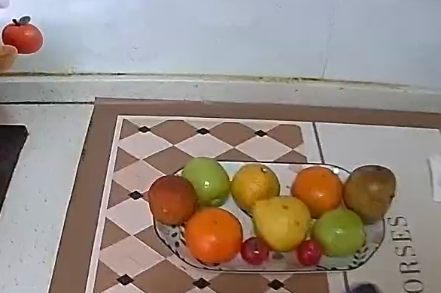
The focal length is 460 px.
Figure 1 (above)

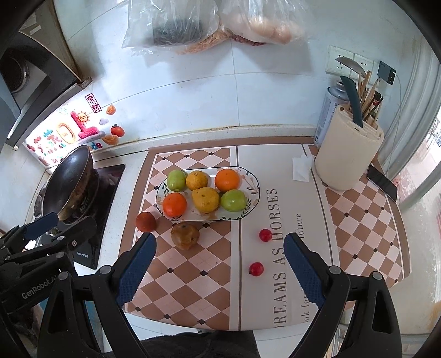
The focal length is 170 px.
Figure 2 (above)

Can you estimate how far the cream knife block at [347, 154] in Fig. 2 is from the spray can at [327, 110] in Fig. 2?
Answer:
I'd say 156 millimetres.
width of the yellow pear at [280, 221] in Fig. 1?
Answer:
That'd be about 62 millimetres.
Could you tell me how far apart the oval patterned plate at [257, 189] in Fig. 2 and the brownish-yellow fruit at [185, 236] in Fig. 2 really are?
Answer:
Looks like 208 millimetres.
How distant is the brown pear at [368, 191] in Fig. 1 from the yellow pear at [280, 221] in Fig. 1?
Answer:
It comes to 109 millimetres.
